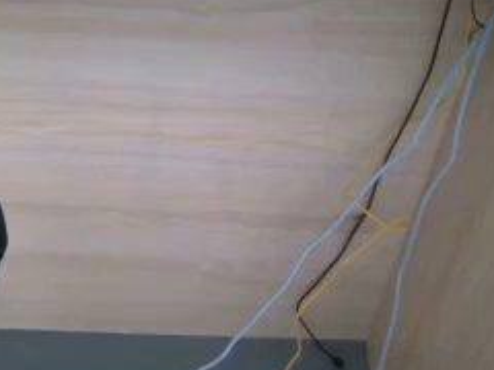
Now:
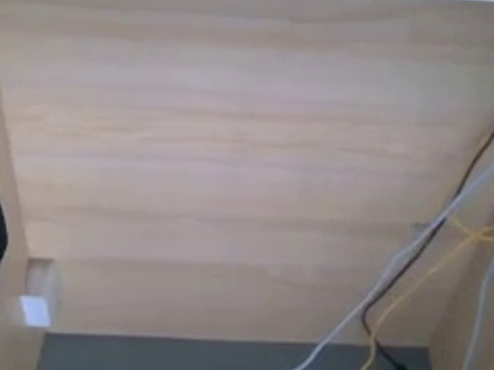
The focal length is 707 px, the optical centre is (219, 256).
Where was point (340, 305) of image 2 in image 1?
[273, 298]
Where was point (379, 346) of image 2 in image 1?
[314, 339]
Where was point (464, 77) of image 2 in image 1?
[369, 68]
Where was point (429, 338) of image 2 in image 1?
[366, 331]
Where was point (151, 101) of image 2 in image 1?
[60, 95]
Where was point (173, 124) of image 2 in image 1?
[85, 117]
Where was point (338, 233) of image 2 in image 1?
[262, 226]
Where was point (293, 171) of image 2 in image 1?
[210, 164]
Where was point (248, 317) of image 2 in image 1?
[182, 311]
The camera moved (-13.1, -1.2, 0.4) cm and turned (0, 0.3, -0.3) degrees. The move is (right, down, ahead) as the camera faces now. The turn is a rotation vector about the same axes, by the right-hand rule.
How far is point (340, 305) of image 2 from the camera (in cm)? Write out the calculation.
In image 1: (273, 298)
Lens distortion: small
Without the rotation = (273, 298) rotated by (0, -0.3, 0.3) degrees = (269, 298)
Disparity in x = 269 - 340 = -71 px
Pixels from centre = 269 - 219 = 50 px
Depth = (focal length · move right - pixels from centre · move ahead) / disparity = (707 · (-13.1) - 50 · 0.4) / (-71) = (-9261.7 - 20) / (-71) = -9281.7 / (-71) = 130.7 cm
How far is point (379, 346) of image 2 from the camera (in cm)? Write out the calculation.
In image 1: (314, 339)
Lens distortion: small
Without the rotation = (314, 339) rotated by (0, -0.3, 0.3) degrees = (310, 339)
Disparity in x = 310 - 379 = -69 px
Pixels from centre = 310 - 219 = 91 px
Depth = (focal length · move right - pixels from centre · move ahead) / disparity = (707 · (-13.1) - 91 · 0.4) / (-69) = (-9261.7 - 36.4) / (-69) = -9298.1 / (-69) = 134.8 cm
